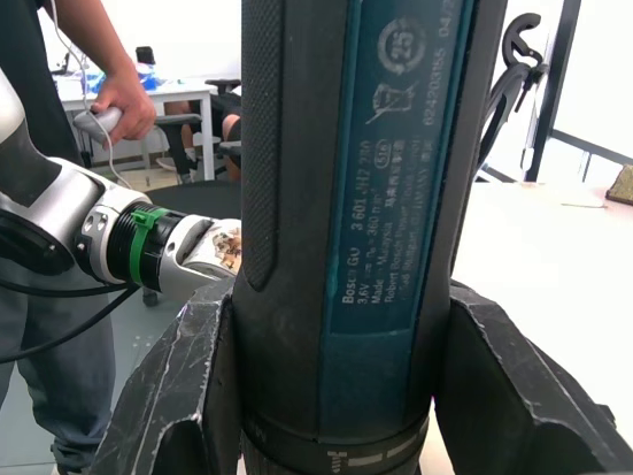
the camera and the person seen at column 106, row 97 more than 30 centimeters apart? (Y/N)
Y
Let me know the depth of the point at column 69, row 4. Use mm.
It's roughly 615 millimeters from the lens.
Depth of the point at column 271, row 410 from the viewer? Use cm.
Its depth is about 7.5 centimeters.
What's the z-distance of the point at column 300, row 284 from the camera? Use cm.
Depth: 6.5 centimeters.
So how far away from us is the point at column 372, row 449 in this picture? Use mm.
The point at column 372, row 449 sits about 76 millimeters away.
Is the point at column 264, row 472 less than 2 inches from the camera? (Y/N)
N
